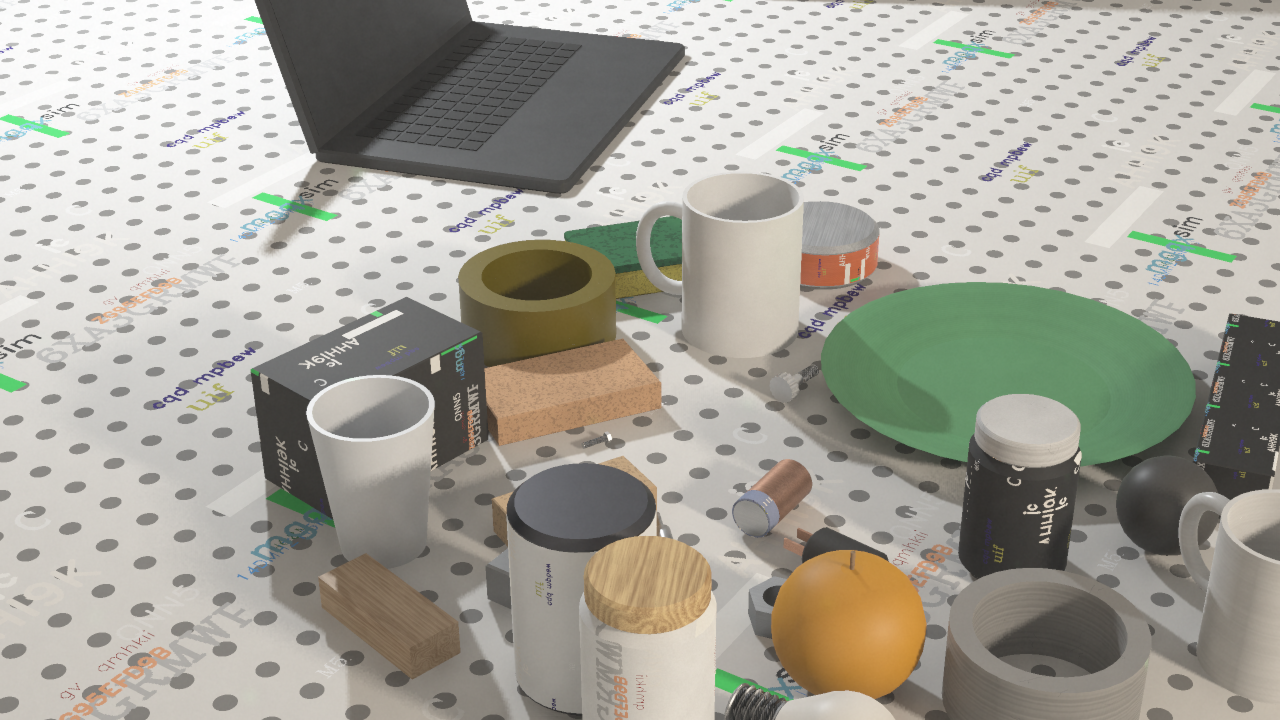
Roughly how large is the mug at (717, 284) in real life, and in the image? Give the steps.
Physical span ≈ 12.6 cm
Opposite edges: (714, 354), (722, 173)
Span in the image = √((722 - 714)² + (354 - 173)²) = 181 px
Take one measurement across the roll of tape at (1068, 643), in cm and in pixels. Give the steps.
Physical span ≈ 10.0 cm
Opposite edges: (947, 643), (1151, 643)
Span in the image = 1151 - 947 = 204 px
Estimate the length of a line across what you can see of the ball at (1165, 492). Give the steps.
Physical span ≈ 5.5 cm
Opposite edges: (1136, 544), (1185, 459)
Span in the image = √((1185 - 1136)² + (544 - 459)²) = 98 px
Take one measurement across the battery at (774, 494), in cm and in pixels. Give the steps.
Physical span ≈ 5.5 cm
Opposite edges: (740, 528), (804, 467)
Span in the image = √((804 - 740)² + (528 - 467)²) = 88 px
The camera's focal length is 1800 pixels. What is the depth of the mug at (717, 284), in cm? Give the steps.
Depth = focal length × physical span / span in the image = 1800 × 12.6 / 181 = 125.3 cm
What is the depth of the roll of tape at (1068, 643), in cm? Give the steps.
Depth = focal length × physical span / span in the image = 1800 × 10.0 / 204 = 88.2 cm
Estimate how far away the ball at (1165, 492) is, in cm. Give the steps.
Depth = focal length × physical span / span in the image = 1800 × 5.5 / 98 = 101.0 cm
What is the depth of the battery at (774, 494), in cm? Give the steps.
Depth = focal length × physical span / span in the image = 1800 × 5.5 / 88 = 112.5 cm
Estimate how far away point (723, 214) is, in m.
1.257
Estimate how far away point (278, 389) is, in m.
1.049
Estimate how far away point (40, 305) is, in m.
1.299
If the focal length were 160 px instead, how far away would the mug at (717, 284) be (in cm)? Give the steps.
Depth = focal length × physical span / span in the image = 160 × 12.6 / 181 = 11.1 cm
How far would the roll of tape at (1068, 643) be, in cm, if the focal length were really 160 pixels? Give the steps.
Depth = focal length × physical span / span in the image = 160 × 10.0 / 204 = 7.8 cm
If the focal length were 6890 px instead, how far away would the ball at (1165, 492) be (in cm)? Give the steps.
Depth = focal length × physical span / span in the image = 6890 × 5.5 / 98 = 386.7 cm
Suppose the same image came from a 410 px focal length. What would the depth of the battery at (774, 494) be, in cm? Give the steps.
Depth = focal length × physical span / span in the image = 410 × 5.5 / 88 = 25.6 cm
